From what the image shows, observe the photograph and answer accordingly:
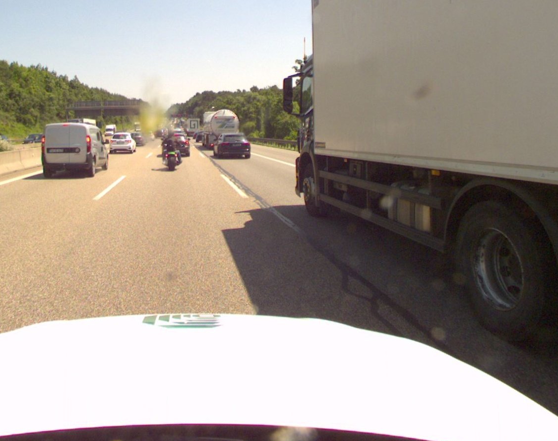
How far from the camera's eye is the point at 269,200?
10979mm

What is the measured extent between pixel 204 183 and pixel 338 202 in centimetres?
745

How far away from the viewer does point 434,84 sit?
4500mm

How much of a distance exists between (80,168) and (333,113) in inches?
413

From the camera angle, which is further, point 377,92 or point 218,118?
point 218,118

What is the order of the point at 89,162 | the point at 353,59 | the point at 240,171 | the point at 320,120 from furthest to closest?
the point at 240,171
the point at 89,162
the point at 320,120
the point at 353,59

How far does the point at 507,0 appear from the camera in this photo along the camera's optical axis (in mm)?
3490

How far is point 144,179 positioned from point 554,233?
1313 centimetres

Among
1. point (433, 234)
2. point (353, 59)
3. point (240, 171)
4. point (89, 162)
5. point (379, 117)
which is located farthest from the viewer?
point (240, 171)

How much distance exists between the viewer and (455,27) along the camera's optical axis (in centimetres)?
408

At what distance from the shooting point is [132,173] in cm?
1713

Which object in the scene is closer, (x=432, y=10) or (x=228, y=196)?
(x=432, y=10)

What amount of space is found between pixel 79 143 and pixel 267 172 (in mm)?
7027

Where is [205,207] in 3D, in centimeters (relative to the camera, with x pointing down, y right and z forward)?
(-26, -152, 977)

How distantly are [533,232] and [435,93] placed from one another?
1.46m

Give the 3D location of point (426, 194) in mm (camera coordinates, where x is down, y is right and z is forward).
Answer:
(-281, 1343, 5020)

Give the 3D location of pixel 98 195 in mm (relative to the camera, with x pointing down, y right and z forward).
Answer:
(-530, -4371, 11155)

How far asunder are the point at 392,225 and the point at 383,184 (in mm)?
495

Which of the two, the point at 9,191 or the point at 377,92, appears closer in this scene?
the point at 377,92

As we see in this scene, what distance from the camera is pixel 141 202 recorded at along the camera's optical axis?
10219 millimetres

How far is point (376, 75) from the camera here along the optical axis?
18.5 ft

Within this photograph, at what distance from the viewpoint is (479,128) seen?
396cm

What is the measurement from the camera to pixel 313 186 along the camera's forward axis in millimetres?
8676
